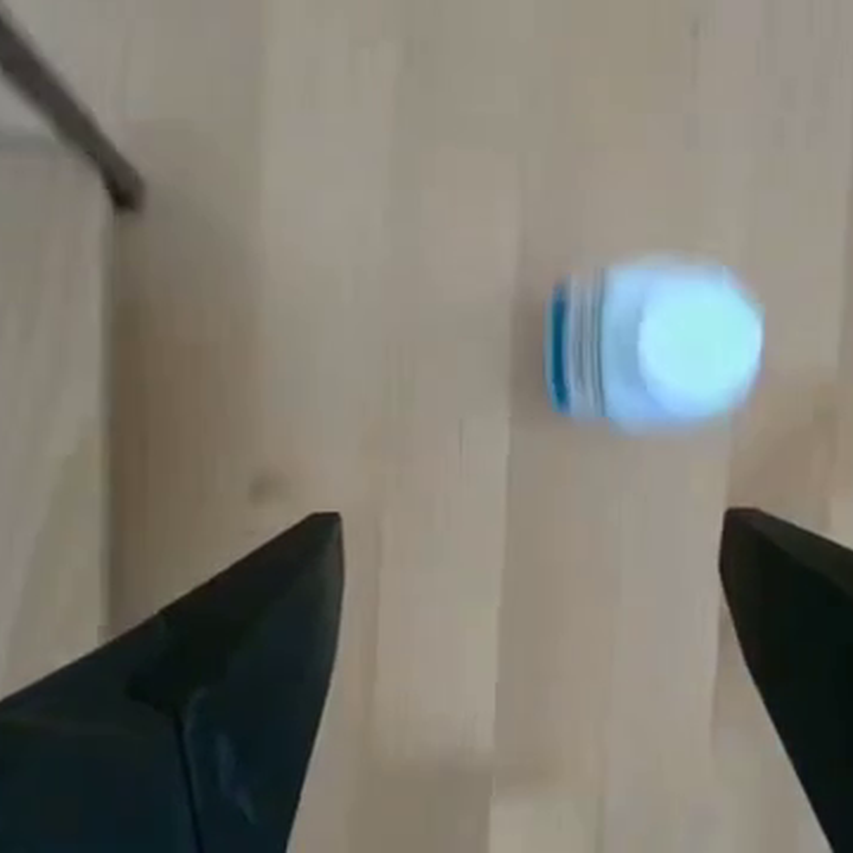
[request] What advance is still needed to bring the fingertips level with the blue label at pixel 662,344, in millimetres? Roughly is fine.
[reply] Around 114 millimeters forward.
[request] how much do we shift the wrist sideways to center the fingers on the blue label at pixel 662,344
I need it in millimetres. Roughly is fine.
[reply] Roughly 46 millimeters right.
